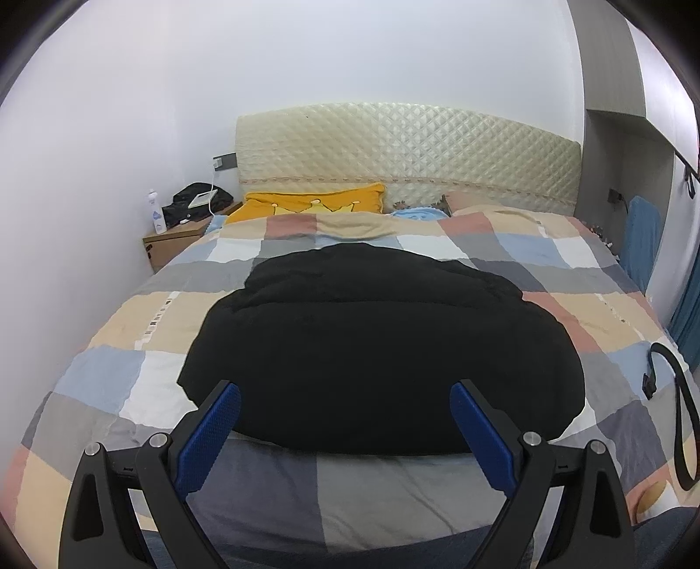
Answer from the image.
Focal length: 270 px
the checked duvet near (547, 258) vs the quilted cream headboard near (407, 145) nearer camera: the checked duvet
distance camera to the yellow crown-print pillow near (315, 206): 94.6 centimetres
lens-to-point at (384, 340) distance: 27.6 centimetres
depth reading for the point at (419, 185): 107.3 centimetres
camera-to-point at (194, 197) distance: 121.4 centimetres
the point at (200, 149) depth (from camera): 114.7 centimetres
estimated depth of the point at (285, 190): 114.2 centimetres
